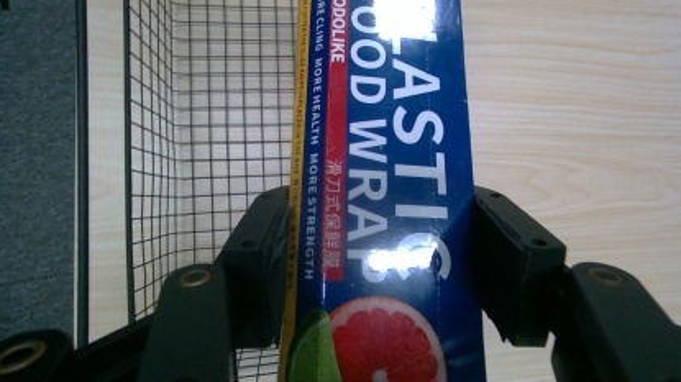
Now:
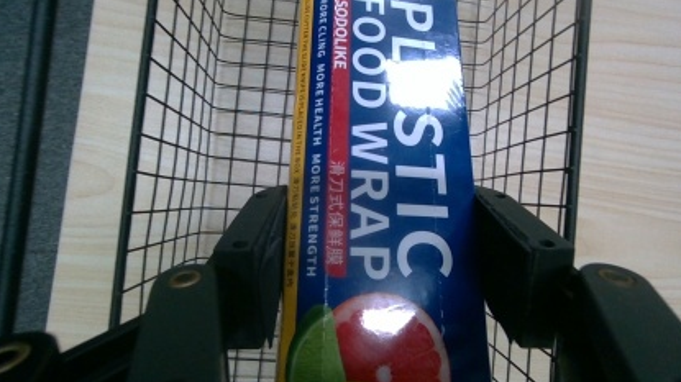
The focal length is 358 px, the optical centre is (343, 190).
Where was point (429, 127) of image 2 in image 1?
moved
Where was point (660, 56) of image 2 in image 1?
[492, 51]
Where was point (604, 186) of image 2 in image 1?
hidden
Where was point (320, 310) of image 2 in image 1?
moved
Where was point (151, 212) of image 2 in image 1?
[142, 196]
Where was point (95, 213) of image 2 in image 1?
[98, 212]
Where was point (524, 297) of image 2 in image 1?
on the gripper
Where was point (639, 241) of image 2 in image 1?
[494, 183]
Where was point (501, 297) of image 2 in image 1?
on the gripper
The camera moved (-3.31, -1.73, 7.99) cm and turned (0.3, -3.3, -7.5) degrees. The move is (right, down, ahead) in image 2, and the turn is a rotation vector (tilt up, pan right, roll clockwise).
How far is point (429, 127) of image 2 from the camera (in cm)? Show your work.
In image 1: it moved, so can't triangulate
Estimated depth ≈ 9.3 cm
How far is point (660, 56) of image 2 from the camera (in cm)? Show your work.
In image 1: (492, 51)
Lens distortion: small
With the camera's turn undone = (492, 51) rotated by (-0.3, 3.3, 7.5) degrees = (534, 72)
Shift in x = 534 − 660 = -126 px
Pixels from centre = 534 − 343 = 191 px
Depth = (focal length × move right − pixels from centre × move ahead) ÷ shift = (358 × (-3.31) − 191 × 7.99) ÷ (-126) = (-1184.98 − 1526.09) ÷ (-126) = -2711.07 ÷ (-126) = 21.5 cm
